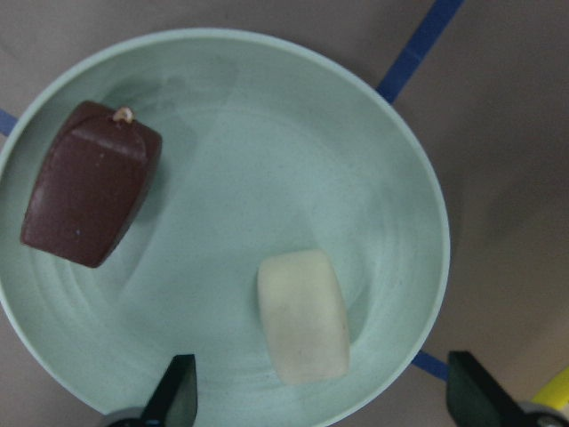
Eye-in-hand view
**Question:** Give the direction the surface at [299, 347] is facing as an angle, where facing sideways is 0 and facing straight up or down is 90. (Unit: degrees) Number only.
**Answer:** 84

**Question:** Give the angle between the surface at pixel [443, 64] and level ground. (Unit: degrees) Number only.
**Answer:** 0

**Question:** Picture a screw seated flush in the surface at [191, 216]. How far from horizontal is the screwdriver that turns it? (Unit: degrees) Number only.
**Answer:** 90

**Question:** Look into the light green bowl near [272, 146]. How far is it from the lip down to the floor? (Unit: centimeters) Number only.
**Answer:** 2.4

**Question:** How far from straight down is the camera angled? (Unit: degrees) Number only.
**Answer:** 20

